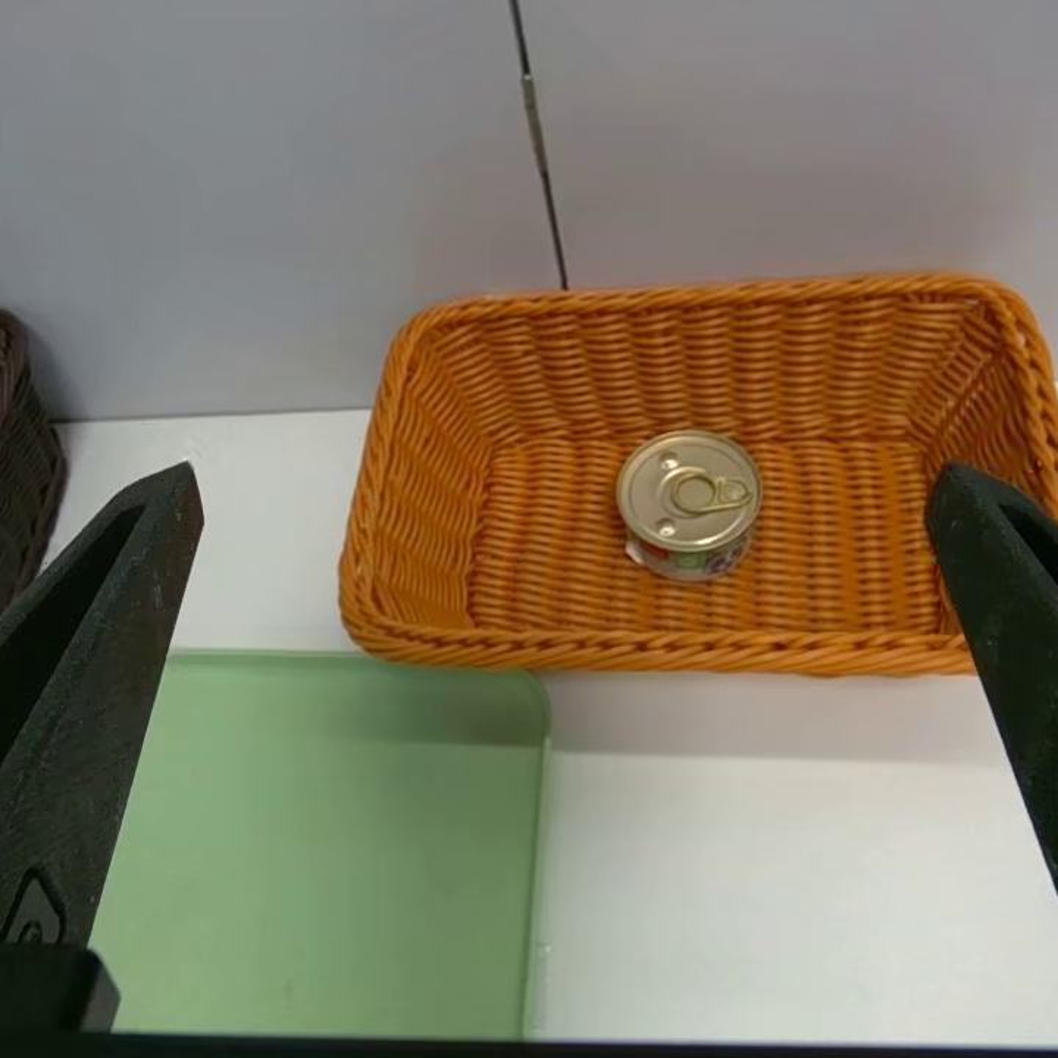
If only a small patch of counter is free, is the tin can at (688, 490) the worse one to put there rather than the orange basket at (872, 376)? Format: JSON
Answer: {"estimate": "no"}
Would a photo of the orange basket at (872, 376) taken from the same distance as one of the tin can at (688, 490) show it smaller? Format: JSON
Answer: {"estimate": "no"}
